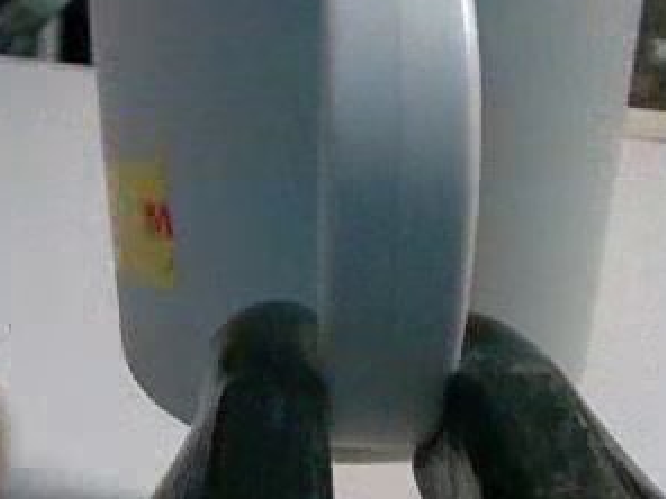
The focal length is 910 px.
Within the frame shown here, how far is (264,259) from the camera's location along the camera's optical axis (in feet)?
0.368

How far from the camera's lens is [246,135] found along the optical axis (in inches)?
4.22

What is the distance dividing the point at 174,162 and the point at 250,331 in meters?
0.035

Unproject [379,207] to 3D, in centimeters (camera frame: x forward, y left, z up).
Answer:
(7.8, -0.4, 0.3)

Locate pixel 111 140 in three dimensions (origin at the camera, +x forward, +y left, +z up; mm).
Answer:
(134, 32, 16)

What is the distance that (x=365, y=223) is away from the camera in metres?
0.079

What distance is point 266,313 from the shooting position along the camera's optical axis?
99 mm

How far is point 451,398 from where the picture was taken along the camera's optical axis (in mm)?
83

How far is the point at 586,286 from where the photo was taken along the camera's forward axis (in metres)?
0.140

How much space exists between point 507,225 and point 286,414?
0.176 ft

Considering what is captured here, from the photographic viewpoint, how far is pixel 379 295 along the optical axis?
0.080 meters

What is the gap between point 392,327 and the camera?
8.1cm

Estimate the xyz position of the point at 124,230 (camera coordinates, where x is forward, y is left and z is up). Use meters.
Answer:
(0.136, 0.031, 0.003)

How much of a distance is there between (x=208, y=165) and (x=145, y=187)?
0.017 m

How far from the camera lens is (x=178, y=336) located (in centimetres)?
13.1
